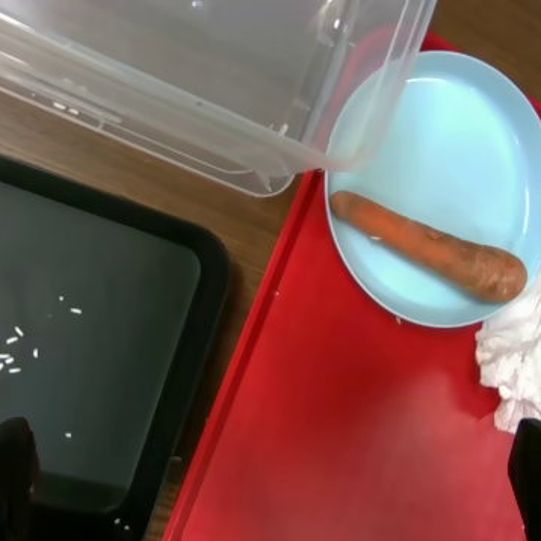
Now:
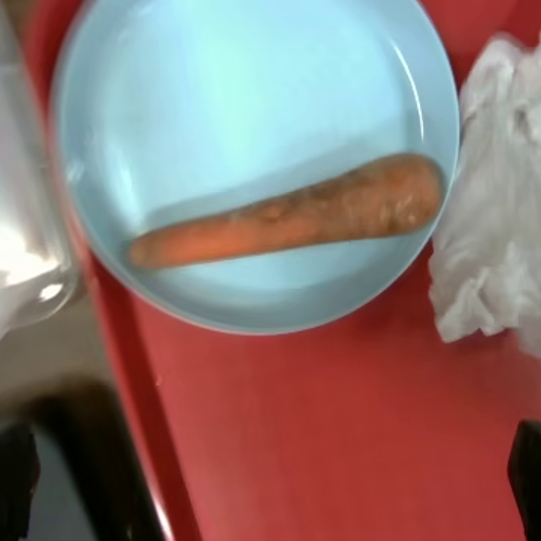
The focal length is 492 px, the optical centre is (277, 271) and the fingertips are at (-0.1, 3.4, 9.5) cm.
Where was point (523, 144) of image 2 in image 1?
out of view
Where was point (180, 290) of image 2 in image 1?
[349, 245]
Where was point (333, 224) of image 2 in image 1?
[462, 264]
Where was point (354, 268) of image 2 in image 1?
[435, 305]
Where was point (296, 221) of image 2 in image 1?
[443, 248]
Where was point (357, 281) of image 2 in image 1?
[432, 314]
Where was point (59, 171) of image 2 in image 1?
[339, 110]
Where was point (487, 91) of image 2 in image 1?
out of view
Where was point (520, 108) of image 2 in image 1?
out of view
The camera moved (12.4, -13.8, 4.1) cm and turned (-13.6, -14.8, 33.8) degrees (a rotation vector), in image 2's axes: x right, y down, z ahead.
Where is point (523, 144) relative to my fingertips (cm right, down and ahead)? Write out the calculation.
In image 1: out of view, so can't triangulate
Depth ≈ 22.5 cm
Right of the camera = (x - centre x) * depth / focal length = (523 - 277) * 22.5 / 492 = 11.2 cm
Down from the camera = (y - centre y) * depth / focal length = (144 - 271) * 22.5 / 492 = -5.8 cm
From the fingertips = (right, down, depth) - fingertips = (11.2, -5.8, 22.5) - (-0.1, 3.4, 9.5) = (11.3, -9.2, 13.0) cm
Between the fingers? no
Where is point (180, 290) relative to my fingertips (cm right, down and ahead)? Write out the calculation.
In image 1: (349, 245)
Lens distortion: small
Corrected for the turn = (349, 245) rotated by (13.6, 14.8, -33.8) degrees = (420, 44)
Disparity in y = 44 - 290 = -246 px
Pixels from centre = 44 - 271 = -227 px
Depth = (focal length * move down - pixels from centre * move ahead) / disparity = (492 * (-13.8) - (-227) * 4.1) / (-246) = (-6789.6 - (-930.7)) / (-246) = -5858.9 / (-246) = 23.8 cm
Right of the camera = (x - centre x) * depth / focal length = (180 - 277) * 23.8 / 492 = -4.7 cm
Down from the camera = (y - centre y) * depth / focal length = (290 - 271) * 23.8 / 492 = 0.9 cm
From the fingertips = (right, down, depth) - fingertips = (-4.7, 0.9, 23.8) - (-0.1, 3.4, 9.5) = (-4.6, -2.5, 14.3) cm
Between the fingers? no
